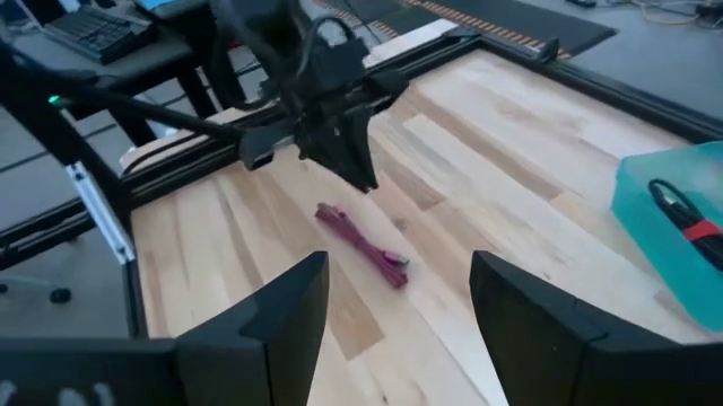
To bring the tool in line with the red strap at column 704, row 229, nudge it right.
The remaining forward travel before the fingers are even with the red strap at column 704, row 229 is 0.25 m.
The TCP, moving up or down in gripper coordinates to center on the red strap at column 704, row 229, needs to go 0.10 m down.
